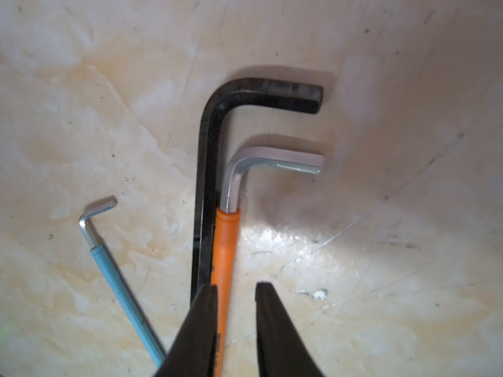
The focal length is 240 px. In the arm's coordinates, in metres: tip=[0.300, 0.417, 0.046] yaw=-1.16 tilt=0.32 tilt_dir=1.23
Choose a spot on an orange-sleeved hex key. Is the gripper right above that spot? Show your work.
Orange-sleeved hex key: pixel (226, 248)
Going straight down, the gripper lands at: (246, 256)
Gap right in the picture ≈ -0.009 m
Gap up in the picture ≈ 0.007 m
Picture right, in the arm's axes = (cos(yaw), sin(yaw)) = (cos(-1.16), sin(-1.16)) = (0.399, -0.917)
Picture up, in the arm's axes = (-sin(yaw), cos(yaw)) = (0.917, 0.399)
Move = gap right × picture right + gap up × picture up = -0.009 × (0.399, -0.917) + 0.007 × (0.917, 0.399) = (0.003, 0.011) m
Goal = tip + move = (0.300, 0.417) + (0.003, 0.011) = (0.303, 0.428) m
Distance to move = √(0.003² + 0.011²) = 0.011 m
Lined up (within 0.02 m)? 0.011 < 0.02, so yes
